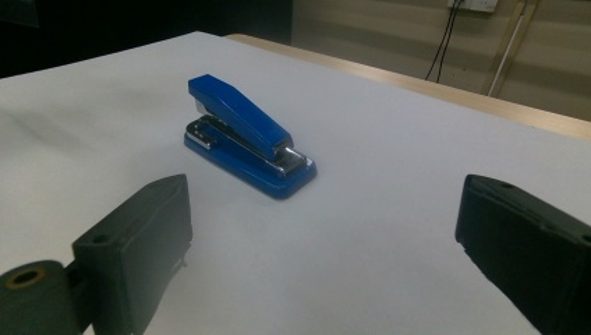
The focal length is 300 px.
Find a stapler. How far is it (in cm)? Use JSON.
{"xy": [234, 136], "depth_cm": 26.2}
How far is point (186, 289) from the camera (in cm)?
17.5
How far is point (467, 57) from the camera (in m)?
1.265
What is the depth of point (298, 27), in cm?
158.1
